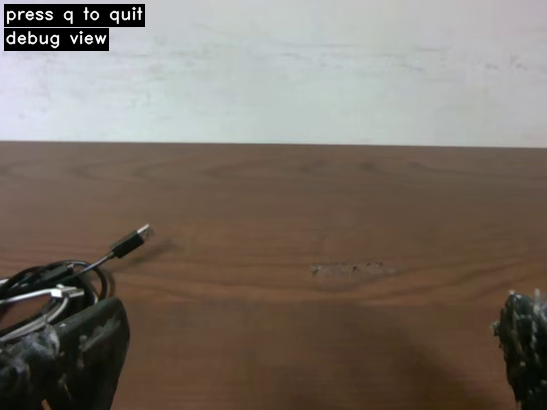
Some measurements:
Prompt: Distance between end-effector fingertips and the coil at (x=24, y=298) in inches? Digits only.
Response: 12.8

